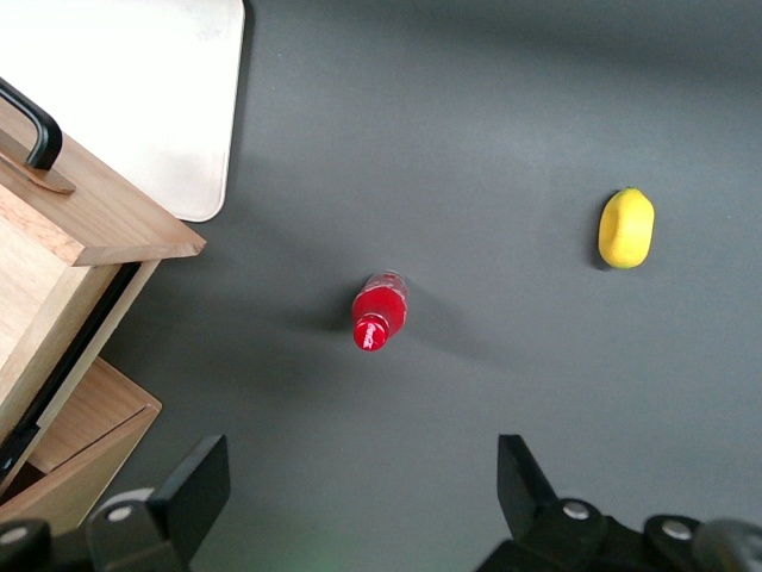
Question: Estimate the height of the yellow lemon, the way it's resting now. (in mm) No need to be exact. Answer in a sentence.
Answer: In this pose, the height of the yellow lemon is 45 mm.

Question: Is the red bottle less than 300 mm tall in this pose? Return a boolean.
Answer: True

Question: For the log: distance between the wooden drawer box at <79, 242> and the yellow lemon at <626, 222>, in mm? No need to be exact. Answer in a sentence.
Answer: The straight-line distance between the wooden drawer box at <79, 242> and the yellow lemon at <626, 222> is 489 mm.

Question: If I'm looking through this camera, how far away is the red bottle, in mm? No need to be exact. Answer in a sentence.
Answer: From the viewpoint of this photo, the red bottle is 401 mm away.

